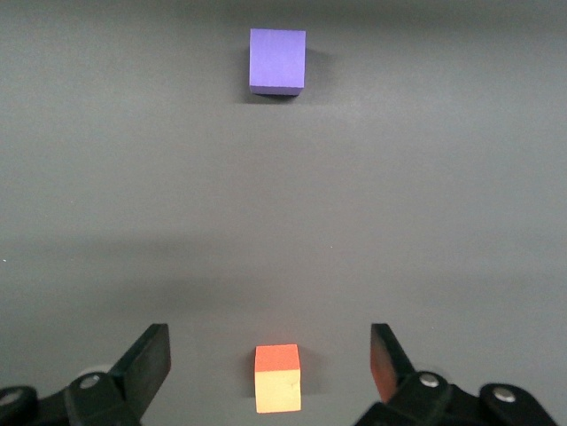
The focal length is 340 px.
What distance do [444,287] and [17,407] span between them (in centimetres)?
51.4

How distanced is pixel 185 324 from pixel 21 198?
276 mm

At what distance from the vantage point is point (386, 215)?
1.571 ft

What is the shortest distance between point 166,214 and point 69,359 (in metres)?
0.264

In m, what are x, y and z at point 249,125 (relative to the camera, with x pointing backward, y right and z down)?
(-0.448, -0.048, -0.116)

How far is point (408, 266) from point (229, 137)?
0.311m

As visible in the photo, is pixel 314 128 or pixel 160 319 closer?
pixel 314 128

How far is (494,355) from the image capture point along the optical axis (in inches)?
20.80

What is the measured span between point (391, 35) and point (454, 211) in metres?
0.252

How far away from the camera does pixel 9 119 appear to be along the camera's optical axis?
431 mm

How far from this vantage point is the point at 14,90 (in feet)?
1.396

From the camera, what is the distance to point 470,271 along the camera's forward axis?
0.501 m

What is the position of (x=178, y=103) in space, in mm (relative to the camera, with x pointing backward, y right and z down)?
(-438, -138, -142)

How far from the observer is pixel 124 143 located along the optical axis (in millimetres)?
444

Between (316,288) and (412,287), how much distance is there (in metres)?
0.141

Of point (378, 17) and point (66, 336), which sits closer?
point (378, 17)

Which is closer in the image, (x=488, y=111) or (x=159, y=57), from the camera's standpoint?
(x=159, y=57)

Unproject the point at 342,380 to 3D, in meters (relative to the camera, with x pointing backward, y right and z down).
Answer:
(-0.523, 0.087, 0.254)

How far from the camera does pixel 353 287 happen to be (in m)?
0.496

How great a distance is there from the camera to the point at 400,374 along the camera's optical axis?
0.370 feet

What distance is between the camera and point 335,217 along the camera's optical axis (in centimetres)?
47.6
